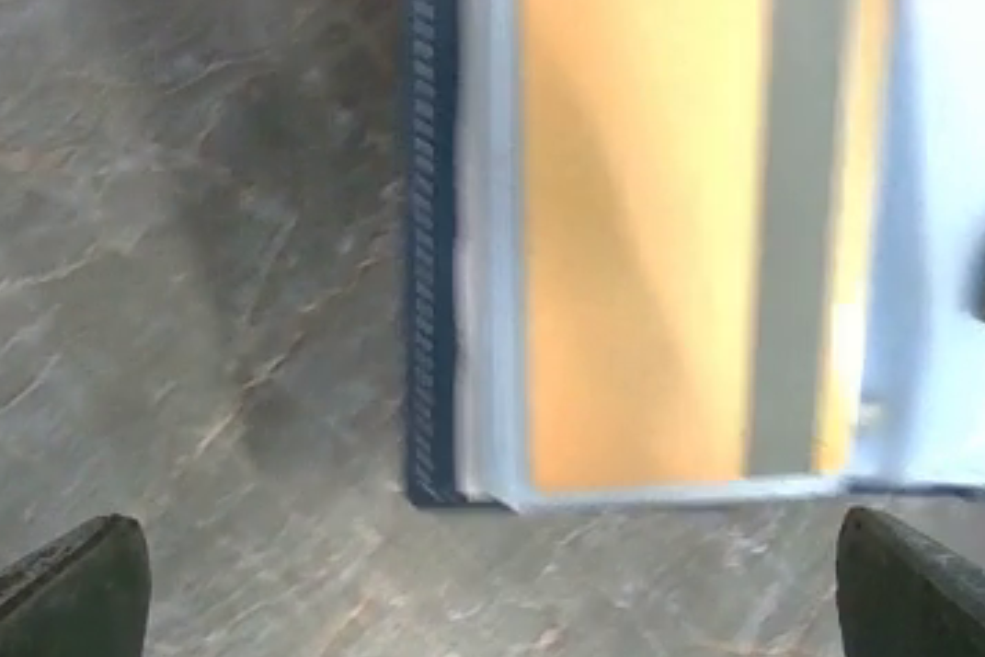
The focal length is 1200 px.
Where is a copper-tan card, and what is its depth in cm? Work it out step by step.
Pixel: (702, 53)
Edge pixels: (522, 219), (870, 219)
Apparent size = 870 - 522 = 348 px
Actual size: about 5.3 cm
Depth = focal length * actual size / apparent size = 1200 * 5.3 / 348 = 18.3 cm
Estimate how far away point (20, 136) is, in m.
0.227
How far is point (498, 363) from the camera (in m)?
0.187
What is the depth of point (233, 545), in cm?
24.2
